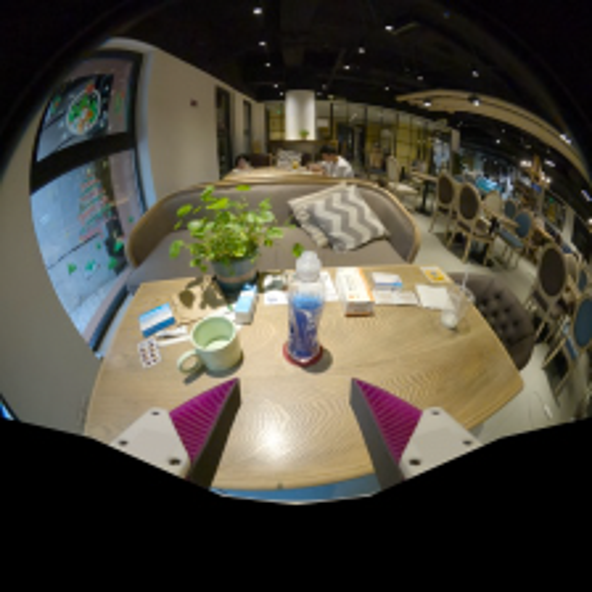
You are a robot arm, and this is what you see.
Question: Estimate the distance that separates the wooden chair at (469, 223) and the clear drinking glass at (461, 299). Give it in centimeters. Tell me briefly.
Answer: Just about 242 centimeters.

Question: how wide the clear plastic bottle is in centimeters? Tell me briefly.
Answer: About 5 centimeters.

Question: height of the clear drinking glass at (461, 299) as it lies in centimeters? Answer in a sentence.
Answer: It stands 11 centimeters high.

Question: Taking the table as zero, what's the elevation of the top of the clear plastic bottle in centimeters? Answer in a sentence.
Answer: Its top is 24 centimeters up.

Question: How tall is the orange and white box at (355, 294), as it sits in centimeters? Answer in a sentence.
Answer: I'd say 5 centimeters.

